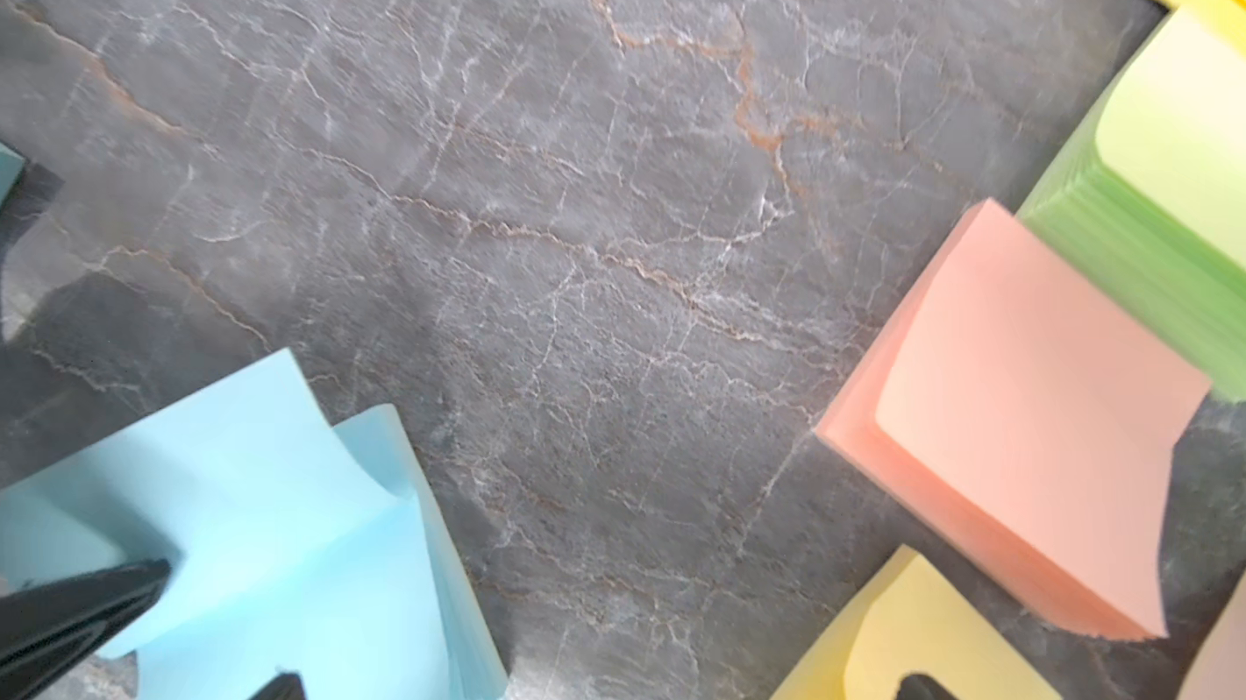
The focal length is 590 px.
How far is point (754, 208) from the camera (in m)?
0.174
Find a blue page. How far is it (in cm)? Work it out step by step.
Location: (224, 488)
Opposite edges: (130, 426), (221, 603)
Size in pixels = √((221 - 130)² + (603 - 426)²) = 199 px
Real size ≈ 4.6 cm
Distance from the camera = focal length × real size / size in pixels = 590 × 4.6 / 199 = 13.6 cm
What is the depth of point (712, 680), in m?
0.161
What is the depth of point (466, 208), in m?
0.171
